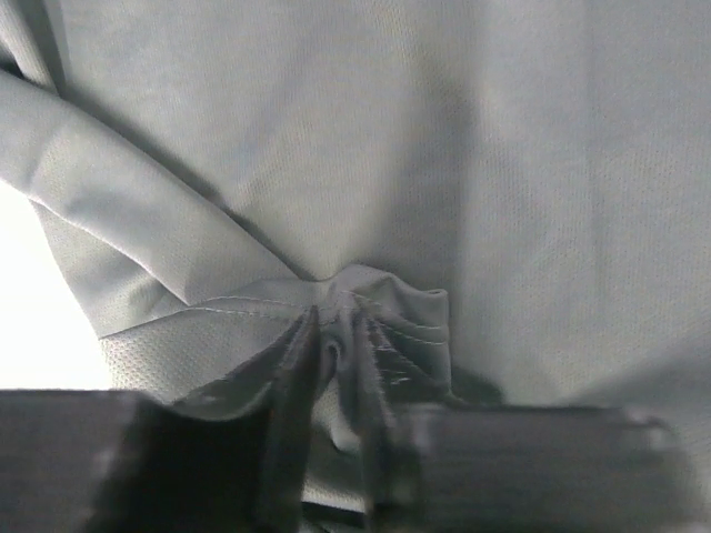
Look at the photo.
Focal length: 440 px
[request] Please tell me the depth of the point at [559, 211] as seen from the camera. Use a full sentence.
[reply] The point at [559, 211] has a depth from the camera of 13.7 centimeters.
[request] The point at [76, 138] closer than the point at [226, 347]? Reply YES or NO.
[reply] NO.
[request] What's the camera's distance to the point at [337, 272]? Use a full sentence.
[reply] The point at [337, 272] lies at roughly 16.0 centimeters from the camera.
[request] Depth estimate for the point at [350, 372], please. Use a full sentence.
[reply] From the viewpoint of this photo, the point at [350, 372] is 13.2 centimeters away.
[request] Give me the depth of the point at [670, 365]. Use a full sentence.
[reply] The point at [670, 365] sits 13.9 centimeters from the camera.
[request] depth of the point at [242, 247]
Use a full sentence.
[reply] In camera coordinates, the point at [242, 247] has a depth of 16.4 centimeters.
